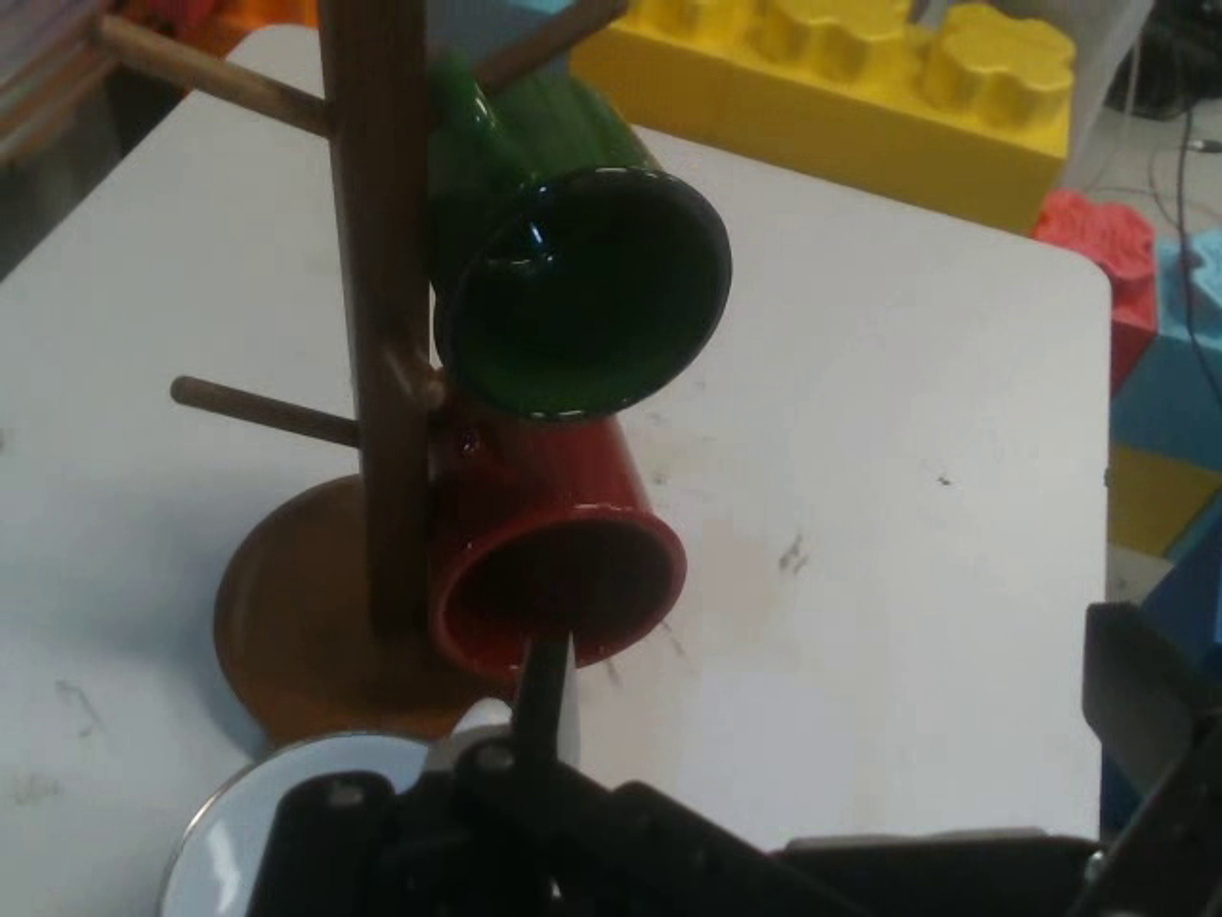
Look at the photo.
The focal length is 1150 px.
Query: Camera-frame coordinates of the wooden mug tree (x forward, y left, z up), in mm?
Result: (486, 120, -81)
